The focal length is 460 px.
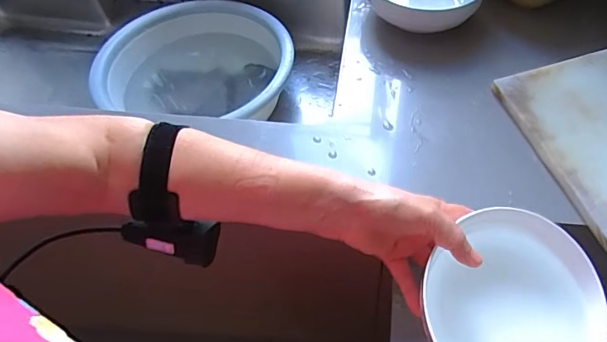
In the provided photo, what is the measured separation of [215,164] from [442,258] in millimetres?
212

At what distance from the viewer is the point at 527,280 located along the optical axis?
385 mm

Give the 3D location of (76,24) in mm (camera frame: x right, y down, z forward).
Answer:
(-464, -312, 1035)

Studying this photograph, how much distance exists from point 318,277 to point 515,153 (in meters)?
0.599

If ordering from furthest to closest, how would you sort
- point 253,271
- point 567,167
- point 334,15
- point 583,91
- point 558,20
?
1. point 253,271
2. point 334,15
3. point 558,20
4. point 583,91
5. point 567,167

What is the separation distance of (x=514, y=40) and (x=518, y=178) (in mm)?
252

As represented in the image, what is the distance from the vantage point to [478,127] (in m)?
0.537

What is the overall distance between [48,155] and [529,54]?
56.4cm

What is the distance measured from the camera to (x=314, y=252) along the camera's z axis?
985 millimetres

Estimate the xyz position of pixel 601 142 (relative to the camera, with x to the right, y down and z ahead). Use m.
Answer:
(0.353, -0.032, 0.486)

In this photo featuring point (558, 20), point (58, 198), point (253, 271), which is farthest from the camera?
point (253, 271)

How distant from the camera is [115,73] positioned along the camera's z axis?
91.2 cm

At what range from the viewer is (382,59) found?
621mm

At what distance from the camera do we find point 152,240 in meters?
0.431

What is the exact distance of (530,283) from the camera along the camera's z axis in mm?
384

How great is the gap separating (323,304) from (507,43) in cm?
68.3

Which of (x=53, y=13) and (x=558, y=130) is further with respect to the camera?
(x=53, y=13)

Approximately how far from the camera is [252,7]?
86.3 centimetres

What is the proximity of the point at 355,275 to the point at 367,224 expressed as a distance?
0.662 meters

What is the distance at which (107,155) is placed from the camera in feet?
1.233

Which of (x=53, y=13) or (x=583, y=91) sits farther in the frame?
(x=53, y=13)

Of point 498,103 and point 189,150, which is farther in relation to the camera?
point 498,103

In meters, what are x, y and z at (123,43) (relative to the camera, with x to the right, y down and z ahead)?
(-0.325, -0.240, 0.905)
